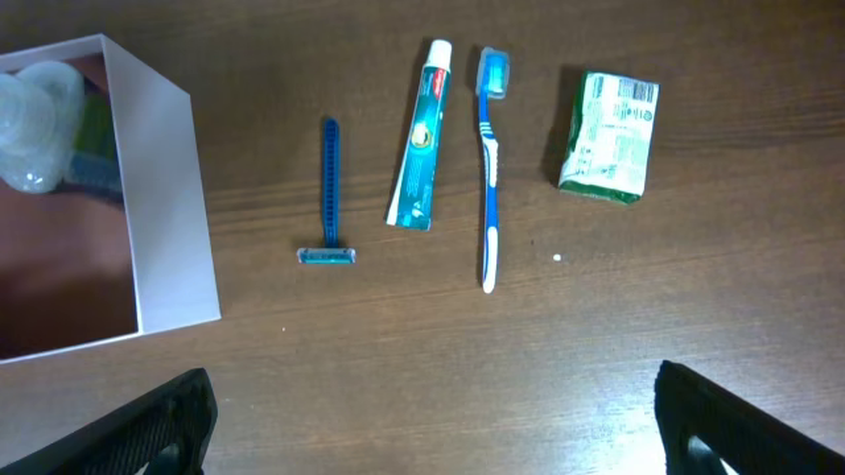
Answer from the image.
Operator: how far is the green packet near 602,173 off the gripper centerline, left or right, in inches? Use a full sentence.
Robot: Laterally, the green packet near 602,173 lies away from the gripper tips by 5.1 in to the right.
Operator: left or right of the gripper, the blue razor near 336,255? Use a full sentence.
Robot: The side of the gripper that the blue razor near 336,255 is on is the left.
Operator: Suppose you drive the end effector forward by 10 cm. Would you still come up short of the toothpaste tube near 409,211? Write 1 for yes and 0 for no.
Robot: 1
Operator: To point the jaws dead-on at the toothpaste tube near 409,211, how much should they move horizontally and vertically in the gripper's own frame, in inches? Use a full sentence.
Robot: To line the gripper up with the toothpaste tube near 409,211 in its own frame, it should move 0.3 in to the left and 1.9 in down.
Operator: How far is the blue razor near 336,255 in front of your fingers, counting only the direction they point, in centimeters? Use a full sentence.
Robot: Depth-wise, along the approach, the blue razor near 336,255 lies in front of the fingers by 21.9 cm.
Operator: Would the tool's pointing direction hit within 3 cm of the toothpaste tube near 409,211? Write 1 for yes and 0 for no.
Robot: 0
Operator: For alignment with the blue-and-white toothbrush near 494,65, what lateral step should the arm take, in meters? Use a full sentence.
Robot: The sideways correction needed to align the end effector with the blue-and-white toothbrush near 494,65 is 0.057 m to the right.
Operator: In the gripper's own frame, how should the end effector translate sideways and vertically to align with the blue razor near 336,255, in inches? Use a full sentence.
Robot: To line the gripper up with the blue razor near 336,255 in its own frame, it should move 2.5 in to the left and 3.1 in down.
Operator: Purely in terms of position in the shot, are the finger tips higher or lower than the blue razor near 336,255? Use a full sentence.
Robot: In the shot, the finger tips appear lower than the blue razor near 336,255.
